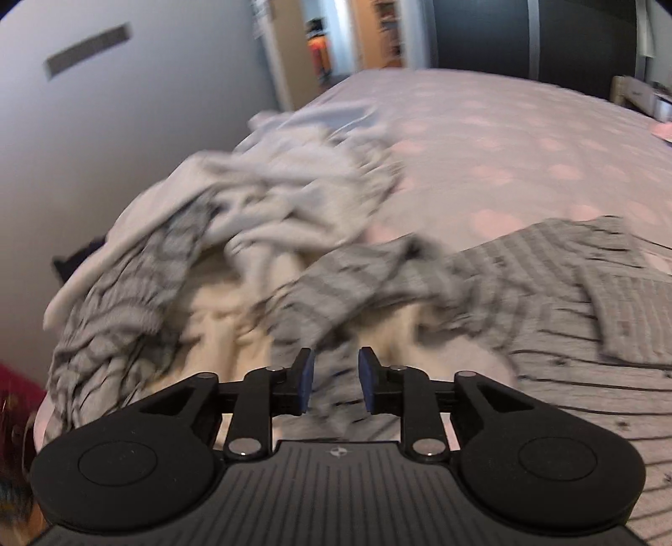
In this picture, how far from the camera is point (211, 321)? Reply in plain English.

It's about 10.1 in away.

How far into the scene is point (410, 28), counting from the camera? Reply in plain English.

Around 63.1 in.

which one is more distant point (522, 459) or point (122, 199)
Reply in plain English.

Point (122, 199), I'd say.

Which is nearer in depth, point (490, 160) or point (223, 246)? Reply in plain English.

That's point (223, 246).

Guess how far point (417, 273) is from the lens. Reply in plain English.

I'd say 9.7 in.

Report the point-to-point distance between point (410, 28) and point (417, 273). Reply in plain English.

My estimate is 88.3 in.

